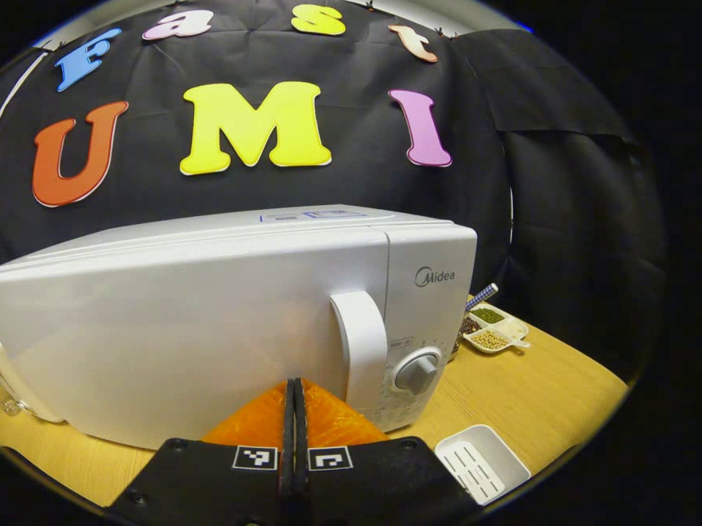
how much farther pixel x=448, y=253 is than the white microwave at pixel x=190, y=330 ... 0.05 metres
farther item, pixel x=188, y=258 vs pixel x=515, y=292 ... pixel x=515, y=292
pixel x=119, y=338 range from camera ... 0.09 metres
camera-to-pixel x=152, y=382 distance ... 0.10 metres
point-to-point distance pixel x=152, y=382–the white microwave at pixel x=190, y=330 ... 0.06 metres
